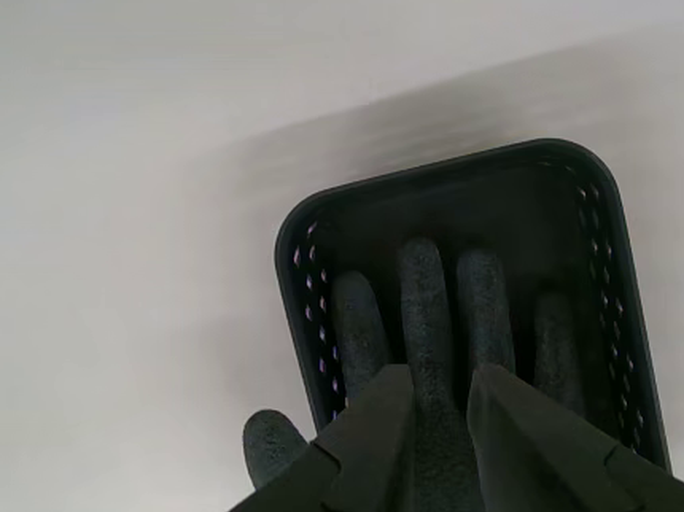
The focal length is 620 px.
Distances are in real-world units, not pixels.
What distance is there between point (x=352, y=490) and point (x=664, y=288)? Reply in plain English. The estimated distance from point (x=664, y=288) to point (x=352, y=490) is 25.5 cm.
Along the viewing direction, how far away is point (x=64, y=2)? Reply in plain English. Looking through the camera, point (x=64, y=2) is about 32.2 cm away.
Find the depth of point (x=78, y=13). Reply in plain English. Point (x=78, y=13) is at a depth of 32.0 cm.
